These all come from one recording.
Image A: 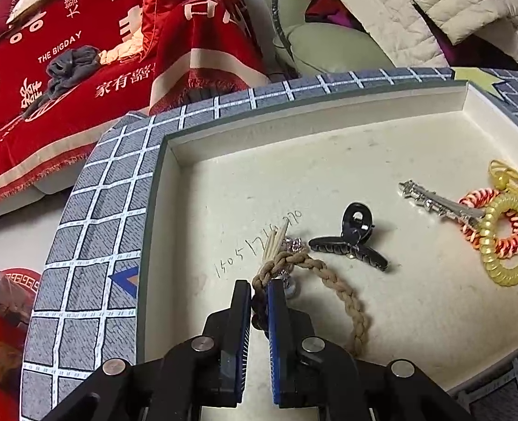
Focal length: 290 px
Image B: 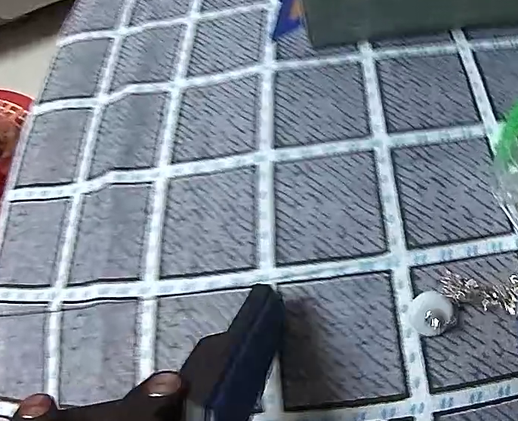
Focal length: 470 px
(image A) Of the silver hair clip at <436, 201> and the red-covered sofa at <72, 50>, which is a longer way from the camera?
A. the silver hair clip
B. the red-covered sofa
B
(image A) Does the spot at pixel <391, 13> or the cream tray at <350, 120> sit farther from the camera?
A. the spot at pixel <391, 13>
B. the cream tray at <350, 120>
A
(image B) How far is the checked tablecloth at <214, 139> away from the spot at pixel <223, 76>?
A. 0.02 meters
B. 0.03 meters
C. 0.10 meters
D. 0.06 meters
B
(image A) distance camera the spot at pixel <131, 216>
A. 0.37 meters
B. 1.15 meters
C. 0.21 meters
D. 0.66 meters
C
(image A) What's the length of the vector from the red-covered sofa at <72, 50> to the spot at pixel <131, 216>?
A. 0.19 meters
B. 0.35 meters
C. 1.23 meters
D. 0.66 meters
C
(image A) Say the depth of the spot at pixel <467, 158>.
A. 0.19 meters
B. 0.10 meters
A
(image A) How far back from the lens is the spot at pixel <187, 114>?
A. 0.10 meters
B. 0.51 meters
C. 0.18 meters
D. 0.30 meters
D
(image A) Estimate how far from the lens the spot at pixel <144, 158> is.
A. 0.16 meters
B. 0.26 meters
B
